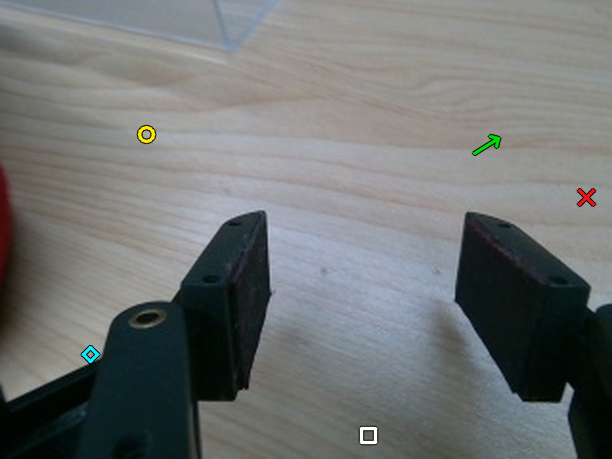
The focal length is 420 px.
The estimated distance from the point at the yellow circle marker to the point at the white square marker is 5.3 inches.
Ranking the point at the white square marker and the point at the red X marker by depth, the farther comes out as the point at the red X marker.
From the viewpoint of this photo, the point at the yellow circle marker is 6.6 inches away.
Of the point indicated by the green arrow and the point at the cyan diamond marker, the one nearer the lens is the point at the cyan diamond marker.
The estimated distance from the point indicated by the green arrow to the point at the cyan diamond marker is 6.0 inches.
